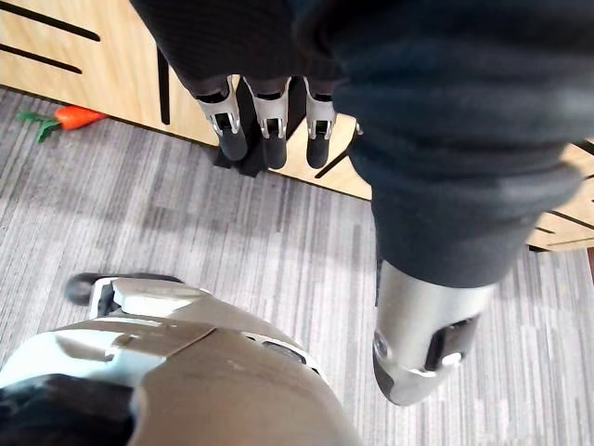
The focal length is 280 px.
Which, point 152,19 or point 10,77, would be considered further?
point 10,77

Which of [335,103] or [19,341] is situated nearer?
[335,103]

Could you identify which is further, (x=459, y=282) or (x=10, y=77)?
(x=10, y=77)

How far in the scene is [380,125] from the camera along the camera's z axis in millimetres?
63

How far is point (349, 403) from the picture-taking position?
74.8cm

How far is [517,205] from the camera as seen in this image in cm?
6.0

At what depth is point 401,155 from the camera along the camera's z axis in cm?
6.5

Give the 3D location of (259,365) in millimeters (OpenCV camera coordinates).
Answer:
(-24, 71, 150)

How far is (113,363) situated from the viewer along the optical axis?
0.395 ft

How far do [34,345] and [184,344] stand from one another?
0.064 metres

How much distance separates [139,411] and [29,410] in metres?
0.035

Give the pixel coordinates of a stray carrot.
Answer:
[74, 116]

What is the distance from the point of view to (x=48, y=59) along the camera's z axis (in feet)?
1.498

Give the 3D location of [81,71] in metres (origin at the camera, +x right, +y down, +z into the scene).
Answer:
(-0.380, -0.272, 0.475)

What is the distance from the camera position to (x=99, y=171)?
0.601 m

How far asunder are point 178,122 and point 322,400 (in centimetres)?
58.0

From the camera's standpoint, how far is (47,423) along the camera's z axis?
9.1 cm

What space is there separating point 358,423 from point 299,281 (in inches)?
16.23
